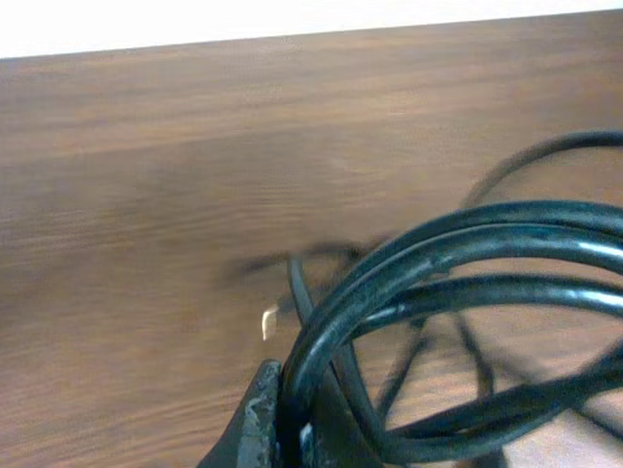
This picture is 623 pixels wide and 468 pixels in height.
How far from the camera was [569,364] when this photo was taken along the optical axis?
329mm

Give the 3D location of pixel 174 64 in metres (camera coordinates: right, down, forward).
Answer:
(-0.150, -0.185, 0.457)

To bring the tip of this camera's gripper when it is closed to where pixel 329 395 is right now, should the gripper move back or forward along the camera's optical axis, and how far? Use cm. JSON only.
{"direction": "back", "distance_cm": 2.0}

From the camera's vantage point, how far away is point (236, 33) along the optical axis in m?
0.482

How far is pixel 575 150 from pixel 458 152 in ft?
0.428

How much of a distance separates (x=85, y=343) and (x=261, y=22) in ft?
1.251

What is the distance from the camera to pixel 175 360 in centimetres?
30.5

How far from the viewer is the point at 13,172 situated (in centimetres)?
37.1

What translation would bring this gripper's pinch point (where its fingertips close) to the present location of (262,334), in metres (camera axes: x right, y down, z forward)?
(-0.034, 0.043, 0.224)

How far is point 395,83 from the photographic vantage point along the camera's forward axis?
0.473 m

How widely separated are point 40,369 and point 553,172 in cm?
48.4

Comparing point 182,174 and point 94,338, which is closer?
point 94,338

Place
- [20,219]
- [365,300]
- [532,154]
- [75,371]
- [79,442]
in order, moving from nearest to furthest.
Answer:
[365,300]
[79,442]
[75,371]
[20,219]
[532,154]

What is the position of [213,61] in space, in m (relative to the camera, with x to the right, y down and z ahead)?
(-0.109, -0.191, 0.464)

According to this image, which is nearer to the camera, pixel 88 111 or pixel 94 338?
pixel 94 338

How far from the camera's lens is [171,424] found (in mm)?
283

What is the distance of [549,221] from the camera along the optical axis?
8.2 cm

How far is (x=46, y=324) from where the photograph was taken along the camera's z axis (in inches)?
12.14

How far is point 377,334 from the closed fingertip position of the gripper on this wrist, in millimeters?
242

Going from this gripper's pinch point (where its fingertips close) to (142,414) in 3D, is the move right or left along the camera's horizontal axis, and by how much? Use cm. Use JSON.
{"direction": "left", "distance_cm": 11.3}

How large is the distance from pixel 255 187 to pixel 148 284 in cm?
12.5

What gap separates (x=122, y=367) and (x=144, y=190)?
0.155m

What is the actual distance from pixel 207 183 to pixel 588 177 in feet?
1.244

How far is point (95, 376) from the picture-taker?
0.294 metres

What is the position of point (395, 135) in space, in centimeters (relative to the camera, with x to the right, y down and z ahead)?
(8.5, -10.0, 43.3)

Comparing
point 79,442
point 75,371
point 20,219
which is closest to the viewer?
point 79,442
